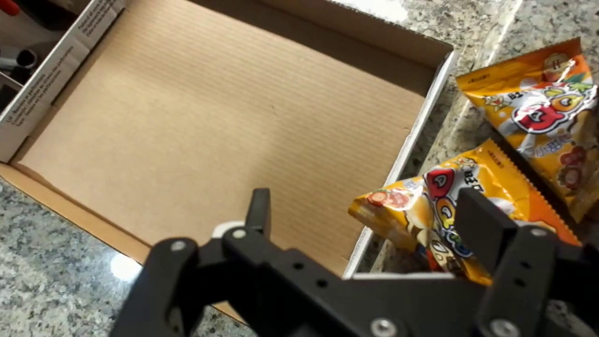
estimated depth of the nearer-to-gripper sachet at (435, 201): 8.6 in.
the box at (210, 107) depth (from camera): 15.7 in.
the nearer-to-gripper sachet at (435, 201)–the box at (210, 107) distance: 10.9 in.
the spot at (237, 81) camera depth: 16.0 in.
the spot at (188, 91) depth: 16.0 in.
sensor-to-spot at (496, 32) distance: 10.7 in.
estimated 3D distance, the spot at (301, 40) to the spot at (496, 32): 8.5 in.
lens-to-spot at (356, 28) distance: 15.4 in.
